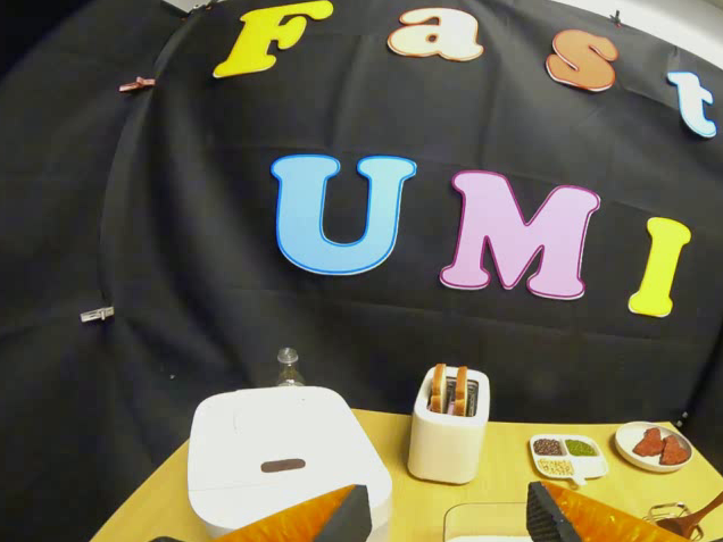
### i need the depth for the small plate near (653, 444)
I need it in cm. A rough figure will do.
It's roughly 52 cm from the lens.

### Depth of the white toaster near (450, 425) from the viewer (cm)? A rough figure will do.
50 cm from the camera.

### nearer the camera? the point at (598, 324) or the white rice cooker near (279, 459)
The white rice cooker near (279, 459) sits closer.

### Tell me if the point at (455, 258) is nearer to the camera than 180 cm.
Yep

